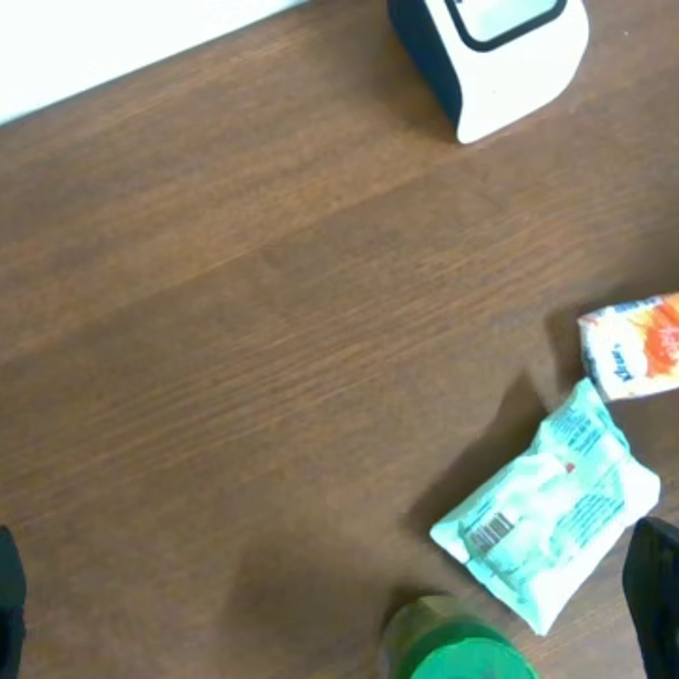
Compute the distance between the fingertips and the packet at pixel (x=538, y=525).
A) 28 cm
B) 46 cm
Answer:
A)
